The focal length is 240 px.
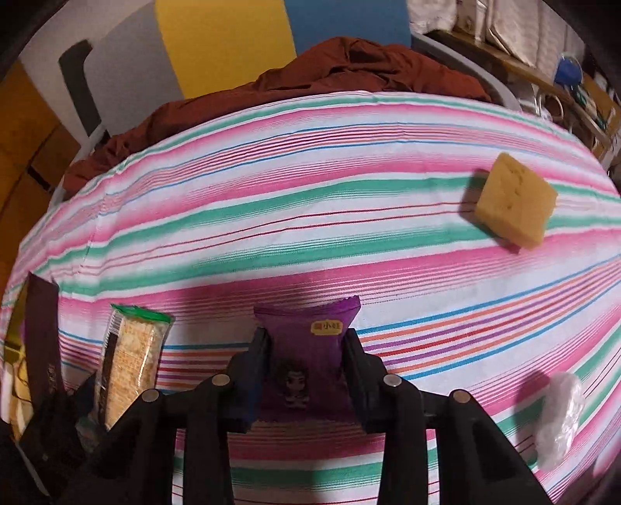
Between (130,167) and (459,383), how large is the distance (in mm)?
397

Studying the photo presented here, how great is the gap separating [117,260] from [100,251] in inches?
2.25

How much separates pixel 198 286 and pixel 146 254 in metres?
0.069

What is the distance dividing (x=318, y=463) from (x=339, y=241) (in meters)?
0.134

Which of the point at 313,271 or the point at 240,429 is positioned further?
the point at 313,271

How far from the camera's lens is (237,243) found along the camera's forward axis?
0.159 meters

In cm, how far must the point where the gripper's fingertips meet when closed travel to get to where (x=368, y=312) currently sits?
3.7

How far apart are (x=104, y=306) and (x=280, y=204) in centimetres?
18.1

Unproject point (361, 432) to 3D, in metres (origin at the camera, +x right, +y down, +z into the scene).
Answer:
(0.030, 0.085, 0.103)

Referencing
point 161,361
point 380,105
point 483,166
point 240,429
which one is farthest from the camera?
point 380,105

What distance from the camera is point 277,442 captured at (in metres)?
0.106

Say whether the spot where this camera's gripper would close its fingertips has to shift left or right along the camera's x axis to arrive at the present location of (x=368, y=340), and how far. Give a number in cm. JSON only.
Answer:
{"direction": "right", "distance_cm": 3.4}

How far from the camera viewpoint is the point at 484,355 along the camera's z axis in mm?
107

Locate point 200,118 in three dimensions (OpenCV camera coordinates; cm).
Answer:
(-13.5, -19.6, 23.9)

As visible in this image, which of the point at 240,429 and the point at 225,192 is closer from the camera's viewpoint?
the point at 240,429

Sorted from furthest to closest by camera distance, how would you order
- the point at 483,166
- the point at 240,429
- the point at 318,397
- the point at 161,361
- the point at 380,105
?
the point at 380,105 → the point at 483,166 → the point at 161,361 → the point at 318,397 → the point at 240,429

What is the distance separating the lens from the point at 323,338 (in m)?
0.102

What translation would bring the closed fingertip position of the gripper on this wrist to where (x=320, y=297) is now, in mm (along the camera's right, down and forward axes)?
(8, -21, 8)

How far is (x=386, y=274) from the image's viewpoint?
13.7 cm

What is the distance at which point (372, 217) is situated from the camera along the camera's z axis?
0.153 metres

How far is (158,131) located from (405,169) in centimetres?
30.9

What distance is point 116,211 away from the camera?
8.18 inches

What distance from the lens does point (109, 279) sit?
0.167 meters

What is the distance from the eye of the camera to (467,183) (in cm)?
15.3

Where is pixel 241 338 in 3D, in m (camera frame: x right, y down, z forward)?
(-0.037, 0.040, 0.133)

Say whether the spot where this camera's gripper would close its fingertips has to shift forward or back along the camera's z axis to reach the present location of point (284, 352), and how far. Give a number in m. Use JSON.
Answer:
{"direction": "back", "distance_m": 0.026}
